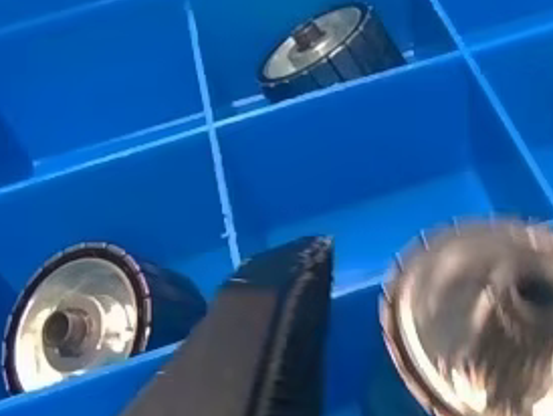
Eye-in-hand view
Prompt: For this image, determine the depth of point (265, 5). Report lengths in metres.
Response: 0.185m.

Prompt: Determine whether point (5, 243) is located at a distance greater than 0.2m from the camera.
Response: No.

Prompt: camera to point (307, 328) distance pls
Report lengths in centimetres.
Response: 8.6cm.

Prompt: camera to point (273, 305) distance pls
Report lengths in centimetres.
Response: 8.2cm.

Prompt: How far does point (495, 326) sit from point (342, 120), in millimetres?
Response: 74mm.

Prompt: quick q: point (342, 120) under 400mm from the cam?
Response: Yes.

